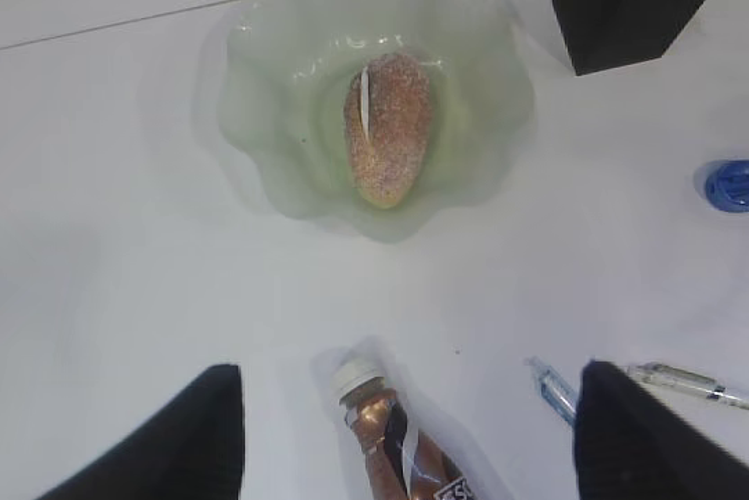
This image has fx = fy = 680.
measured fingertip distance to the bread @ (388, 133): 35 centimetres.
